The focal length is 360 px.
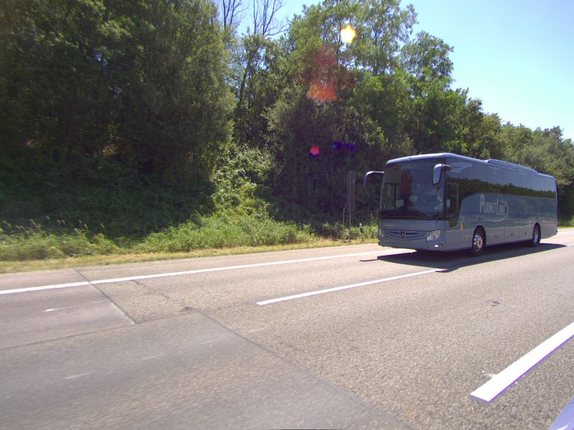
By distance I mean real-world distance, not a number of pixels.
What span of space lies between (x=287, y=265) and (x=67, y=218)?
9.78m

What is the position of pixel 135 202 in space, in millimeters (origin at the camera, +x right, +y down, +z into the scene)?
(-7097, -573, 17181)

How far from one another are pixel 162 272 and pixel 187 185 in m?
11.1

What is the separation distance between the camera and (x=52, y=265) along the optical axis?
10322mm

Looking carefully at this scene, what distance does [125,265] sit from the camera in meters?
10.2

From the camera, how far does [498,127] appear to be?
47799 mm

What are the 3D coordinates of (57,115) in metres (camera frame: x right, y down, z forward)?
(-9.59, -4.04, 15.41)

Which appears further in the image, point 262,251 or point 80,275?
point 262,251

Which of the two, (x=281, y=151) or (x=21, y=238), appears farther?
(x=281, y=151)

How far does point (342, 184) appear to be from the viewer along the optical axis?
2300 centimetres

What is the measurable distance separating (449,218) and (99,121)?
51.8 ft

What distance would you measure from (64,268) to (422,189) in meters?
11.7

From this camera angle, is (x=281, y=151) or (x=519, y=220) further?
(x=281, y=151)

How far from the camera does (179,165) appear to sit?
19.9 meters

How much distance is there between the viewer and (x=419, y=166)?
12802mm

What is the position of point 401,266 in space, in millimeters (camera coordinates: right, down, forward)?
(3127, 1349, 9525)

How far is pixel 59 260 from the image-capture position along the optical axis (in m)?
11.3

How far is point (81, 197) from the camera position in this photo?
1490cm

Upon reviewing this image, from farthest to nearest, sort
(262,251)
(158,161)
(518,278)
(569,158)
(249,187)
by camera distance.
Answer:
1. (569,158)
2. (249,187)
3. (158,161)
4. (262,251)
5. (518,278)

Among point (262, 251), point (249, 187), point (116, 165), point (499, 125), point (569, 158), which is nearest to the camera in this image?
point (262, 251)

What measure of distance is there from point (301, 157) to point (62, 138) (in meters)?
12.6

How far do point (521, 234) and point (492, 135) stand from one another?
31.8 meters

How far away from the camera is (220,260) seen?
11.1 meters
